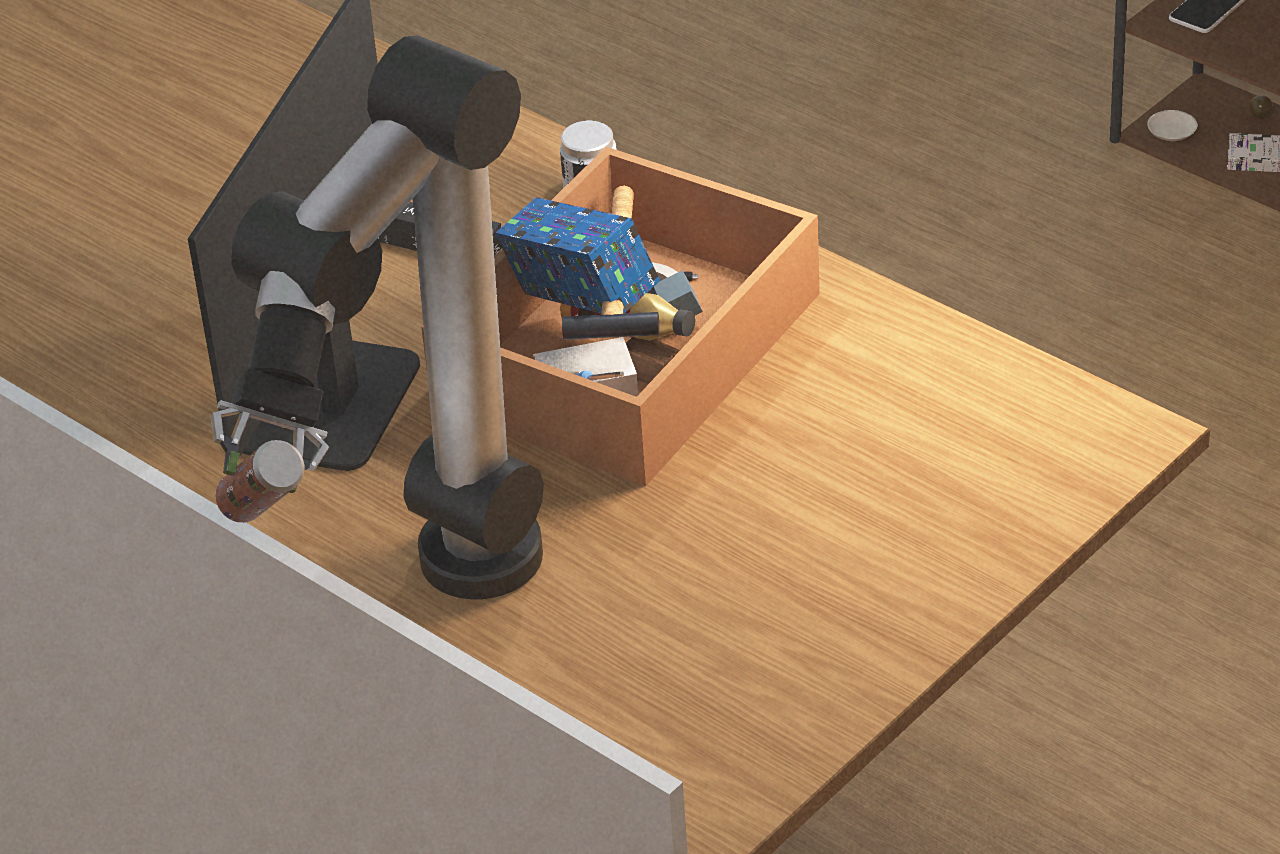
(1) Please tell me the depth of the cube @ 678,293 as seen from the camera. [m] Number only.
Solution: 3.96
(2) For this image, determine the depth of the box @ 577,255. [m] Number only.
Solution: 3.83
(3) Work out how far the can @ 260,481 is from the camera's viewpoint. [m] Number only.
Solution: 3.26
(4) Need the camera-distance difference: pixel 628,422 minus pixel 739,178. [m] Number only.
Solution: -1.92
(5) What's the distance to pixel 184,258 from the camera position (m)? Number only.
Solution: 4.18
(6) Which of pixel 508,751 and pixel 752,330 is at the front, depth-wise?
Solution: pixel 508,751
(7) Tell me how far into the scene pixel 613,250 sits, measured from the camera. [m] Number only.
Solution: 3.83
